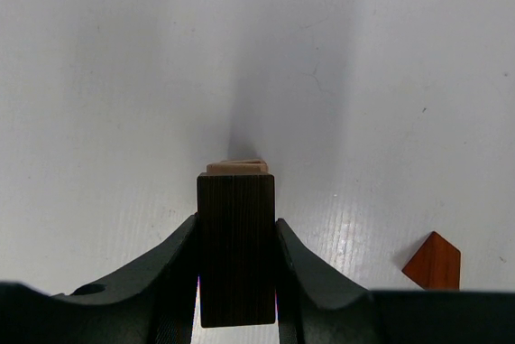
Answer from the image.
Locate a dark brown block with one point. <235, 248>
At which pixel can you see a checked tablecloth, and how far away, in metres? Not in the image.
